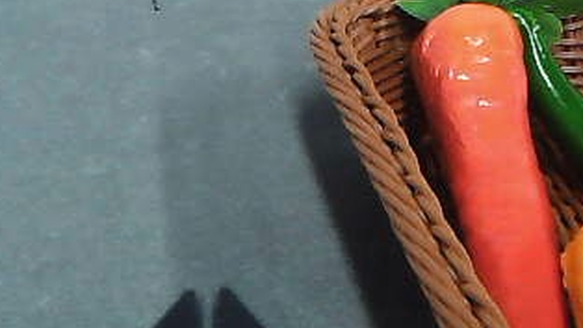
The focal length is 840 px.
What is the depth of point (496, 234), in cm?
25.8
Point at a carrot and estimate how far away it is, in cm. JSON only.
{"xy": [468, 52], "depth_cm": 29.5}
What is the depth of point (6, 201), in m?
0.33
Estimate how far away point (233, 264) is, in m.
0.30
